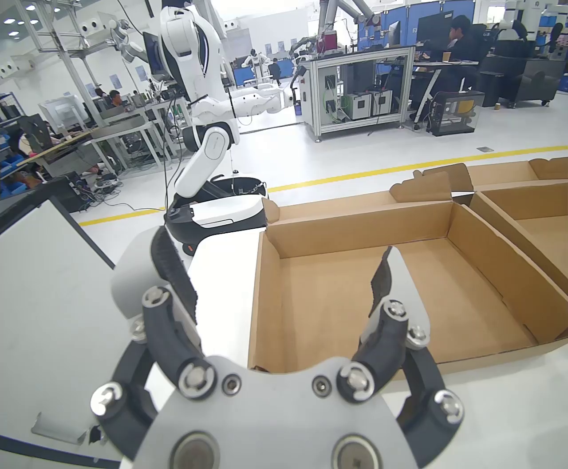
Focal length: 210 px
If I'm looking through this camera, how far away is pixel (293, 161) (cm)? 257.9 cm
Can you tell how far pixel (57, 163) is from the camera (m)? 2.751 m
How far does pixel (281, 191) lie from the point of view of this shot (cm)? 210.7 cm
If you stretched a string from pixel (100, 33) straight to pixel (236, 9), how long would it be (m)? 2.464 m
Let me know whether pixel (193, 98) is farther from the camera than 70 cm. Yes
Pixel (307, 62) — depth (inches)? 96.0 in
